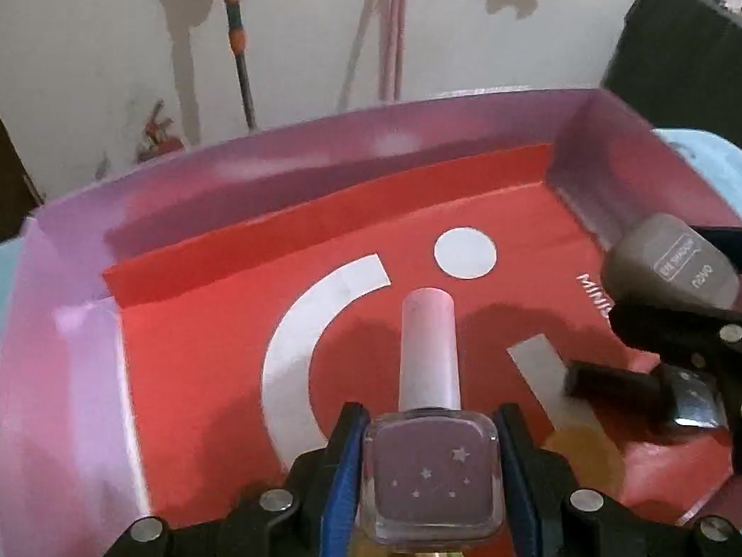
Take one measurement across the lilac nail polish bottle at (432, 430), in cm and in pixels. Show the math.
True size ≈ 3.2 cm
Edge pixels: (370, 424), (498, 437)
Size in pixels = √((498 - 370)² + (437 - 424)²) = 129 px
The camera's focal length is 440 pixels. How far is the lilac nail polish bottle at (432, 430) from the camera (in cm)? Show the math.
Distance from the camera = focal length × true size / size in pixels = 440 × 3.2 / 129 = 10.9 cm
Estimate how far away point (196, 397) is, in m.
0.170
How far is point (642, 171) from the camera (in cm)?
22.4
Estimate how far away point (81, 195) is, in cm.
14.4
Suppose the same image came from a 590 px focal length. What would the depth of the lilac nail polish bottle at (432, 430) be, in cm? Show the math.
Distance from the camera = focal length × true size / size in pixels = 590 × 3.2 / 129 = 14.6 cm
